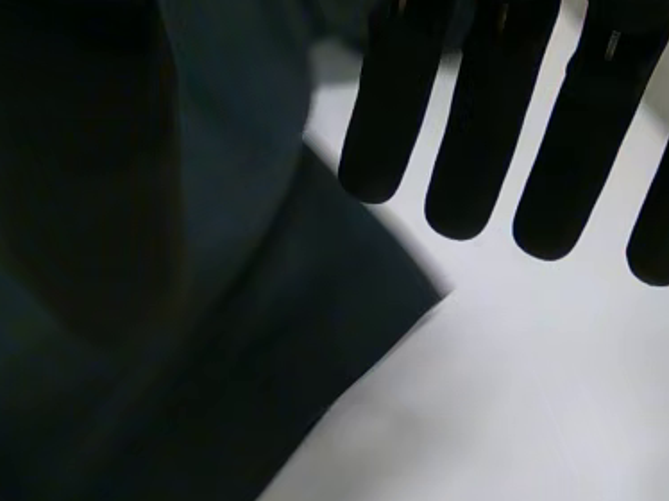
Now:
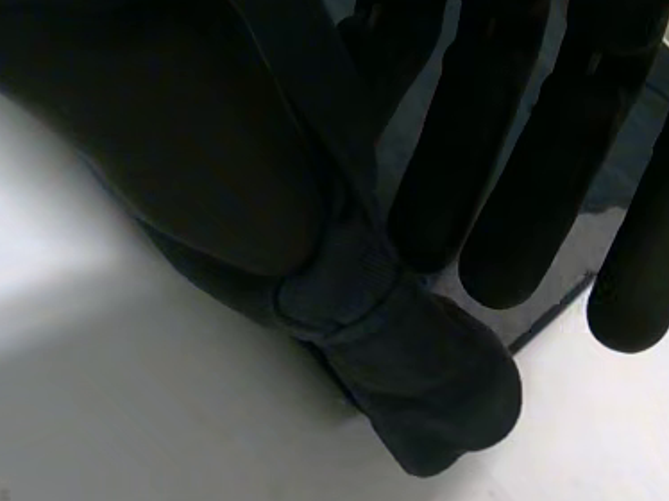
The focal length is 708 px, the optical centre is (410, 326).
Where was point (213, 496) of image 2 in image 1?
out of view
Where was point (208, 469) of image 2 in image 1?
out of view
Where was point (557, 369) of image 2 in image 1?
out of view
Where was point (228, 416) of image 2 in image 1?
out of view
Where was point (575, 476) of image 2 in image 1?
out of view
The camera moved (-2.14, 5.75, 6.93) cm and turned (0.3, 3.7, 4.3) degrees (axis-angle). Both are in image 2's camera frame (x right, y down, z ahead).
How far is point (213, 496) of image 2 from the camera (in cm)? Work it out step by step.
In image 1: out of view, so can't triangulate
Depth ≈ 14.8 cm
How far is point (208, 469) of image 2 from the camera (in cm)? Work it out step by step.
In image 1: out of view, so can't triangulate
Depth ≈ 15.0 cm
